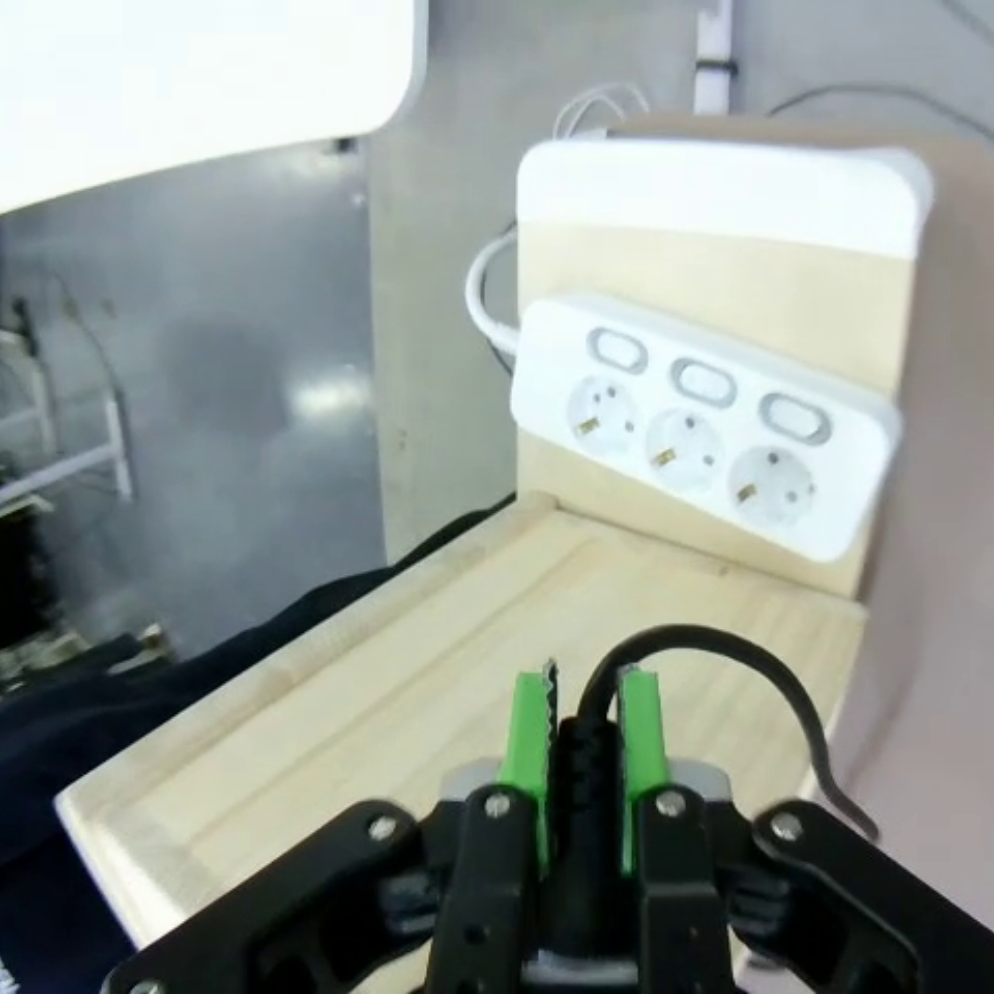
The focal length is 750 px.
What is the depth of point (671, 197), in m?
0.32
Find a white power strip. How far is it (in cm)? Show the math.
Pixel: (752, 435)
Edge pixels: (662, 492), (728, 340)
Size in pixels = √((728 − 662)² + (492 − 340)²) = 166 px
Real size ≈ 7.4 cm
Distance = focal length × real size ÷ size in pixels = 750 × 7.4 ÷ 166 = 33.4 cm
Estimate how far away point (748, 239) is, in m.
0.31
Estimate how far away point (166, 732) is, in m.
0.23
